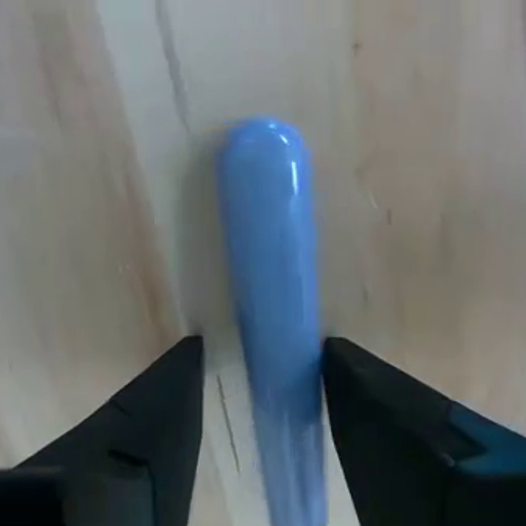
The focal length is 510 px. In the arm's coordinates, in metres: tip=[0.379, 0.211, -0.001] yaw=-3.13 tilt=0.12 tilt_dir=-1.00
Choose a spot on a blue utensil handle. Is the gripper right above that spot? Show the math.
Blue utensil handle: at (270, 297)
Where the gripper would land: (276, 367)
Error right in the image ≈ -0.002 m
Error up in the image ≈ 0.018 m
Image right, in the arm's axes = (cos(yaw), sin(yaw)) = (cos(-3.13), sin(-3.13)) = (-1.000, -0.012)
Image up, in the arm's axes = (-sin(yaw), cos(yaw)) = (0.012, -1.000)
Move = error right * image right + error up * image up = -0.002 * (-1.000, -0.012) + 0.018 * (0.012, -1.000) = (0.002, -0.018) m
Goal = tip + move = (0.379, 0.211) + (0.002, -0.018) = (0.381, 0.193) m
Distance to move = sqrt(0.002^2 + (-0.018)^2) = 0.018 m
Lined up (within 0.02 m)? 0.018 < 0.02, so yes
